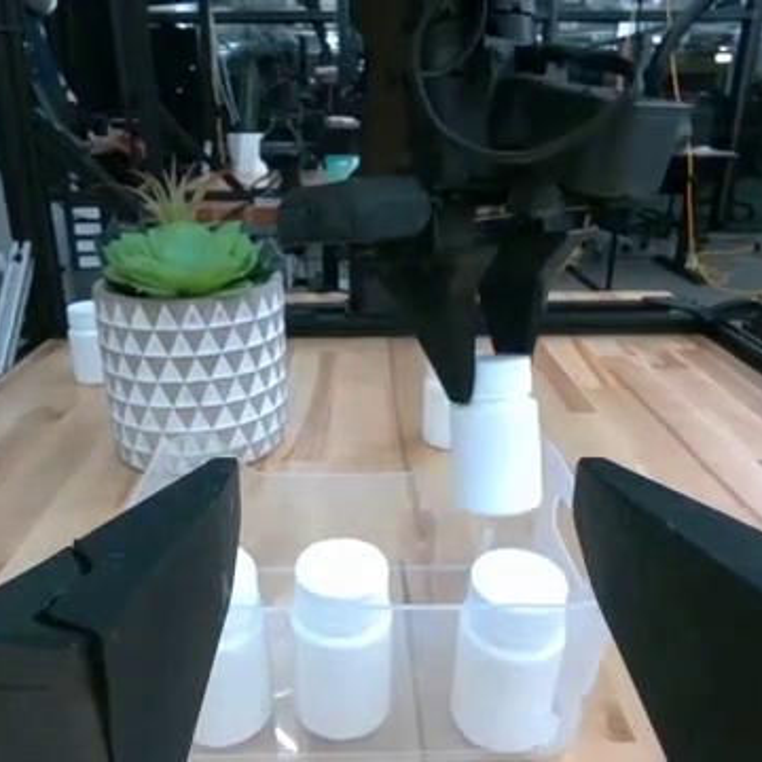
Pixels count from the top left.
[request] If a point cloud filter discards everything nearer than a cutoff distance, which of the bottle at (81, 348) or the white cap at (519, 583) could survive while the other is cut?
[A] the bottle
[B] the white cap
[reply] A
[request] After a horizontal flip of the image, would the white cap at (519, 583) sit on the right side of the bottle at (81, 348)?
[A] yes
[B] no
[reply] B
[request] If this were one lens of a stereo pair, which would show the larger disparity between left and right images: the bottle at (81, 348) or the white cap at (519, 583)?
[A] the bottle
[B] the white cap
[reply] B
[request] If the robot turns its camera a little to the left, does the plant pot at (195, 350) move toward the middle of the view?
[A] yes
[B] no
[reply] A
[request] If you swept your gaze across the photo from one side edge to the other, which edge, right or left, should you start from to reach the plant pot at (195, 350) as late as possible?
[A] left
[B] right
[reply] B
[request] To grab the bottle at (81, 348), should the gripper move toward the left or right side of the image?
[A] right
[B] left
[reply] B
